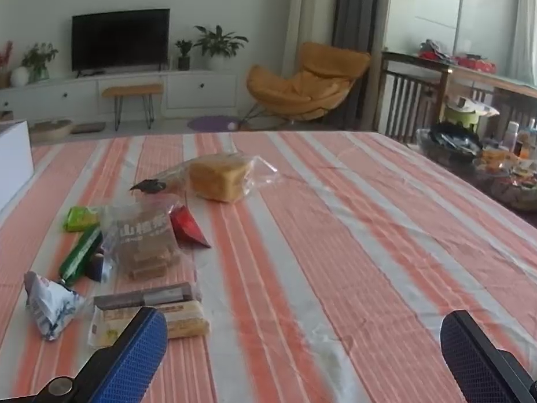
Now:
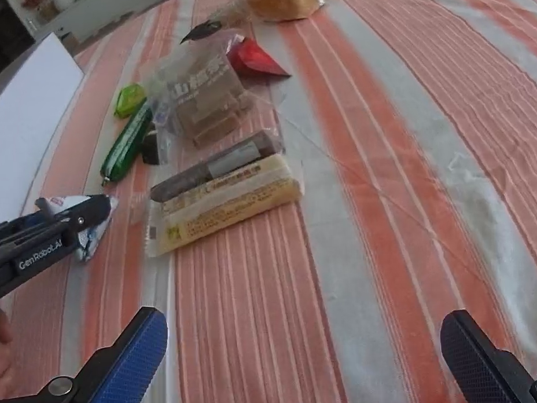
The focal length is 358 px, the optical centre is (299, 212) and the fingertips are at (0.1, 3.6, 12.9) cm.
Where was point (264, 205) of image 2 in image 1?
[181, 333]
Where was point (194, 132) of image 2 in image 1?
[132, 267]
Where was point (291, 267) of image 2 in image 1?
[195, 377]
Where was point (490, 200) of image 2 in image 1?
[339, 355]
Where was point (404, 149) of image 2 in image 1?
[284, 316]
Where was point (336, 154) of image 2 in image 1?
[235, 311]
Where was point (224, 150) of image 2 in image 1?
[156, 288]
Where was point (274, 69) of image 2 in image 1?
[201, 240]
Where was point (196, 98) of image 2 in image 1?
[139, 242]
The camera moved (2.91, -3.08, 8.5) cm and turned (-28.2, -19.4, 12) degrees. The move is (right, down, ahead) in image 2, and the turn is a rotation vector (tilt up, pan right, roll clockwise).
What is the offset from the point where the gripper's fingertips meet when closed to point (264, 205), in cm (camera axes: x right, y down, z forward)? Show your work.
Match in image 1: (181, 333)
Lens distortion: too large to triangulate
Estimated depth ~ 19.6 cm
Right of the camera = (x - centre x) * depth / focal length = (264 - 299) * 19.6 / 358 = -1.9 cm
Down from the camera = (y - centre y) * depth / focal length = (205 - 212) * 19.6 / 358 = -0.4 cm
Offset = (right, down, depth) - fingertips = (-1.9, -0.4, 19.6) - (0.1, 3.6, 12.9) = (-2.0, -4.0, 6.7) cm
Would closing now pinch that exact spot? no
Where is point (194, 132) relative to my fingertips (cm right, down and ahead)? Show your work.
Match in image 1: (132, 267)
Lens distortion: too large to triangulate
Estimated depth ~ 25.2 cm
Right of the camera ~ -7.8 cm
Down from the camera ~ -6.0 cm
Offset = (right, down, depth) - fingertips = (-7.8, -6.0, 25.2) - (0.1, 3.6, 12.9) = (-7.9, -9.6, 12.3) cm
Would closing now pinch that exact spot? no
